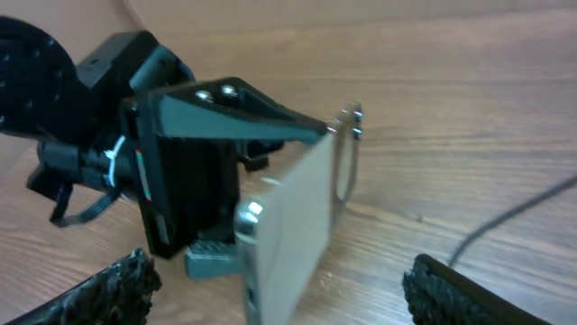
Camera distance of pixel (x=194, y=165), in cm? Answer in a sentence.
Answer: Pixel (x=194, y=165) is at a depth of 17.4 cm.
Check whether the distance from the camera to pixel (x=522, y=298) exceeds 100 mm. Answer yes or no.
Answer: yes
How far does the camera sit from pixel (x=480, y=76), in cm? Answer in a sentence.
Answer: The depth of pixel (x=480, y=76) is 38.4 cm.
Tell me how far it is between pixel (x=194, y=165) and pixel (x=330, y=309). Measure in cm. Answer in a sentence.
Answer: The distance separating pixel (x=194, y=165) and pixel (x=330, y=309) is roughly 19.2 cm.
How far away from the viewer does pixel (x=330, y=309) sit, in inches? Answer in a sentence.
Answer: From the lens, pixel (x=330, y=309) is about 10.7 in away.
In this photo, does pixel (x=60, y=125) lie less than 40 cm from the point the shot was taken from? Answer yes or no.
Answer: yes
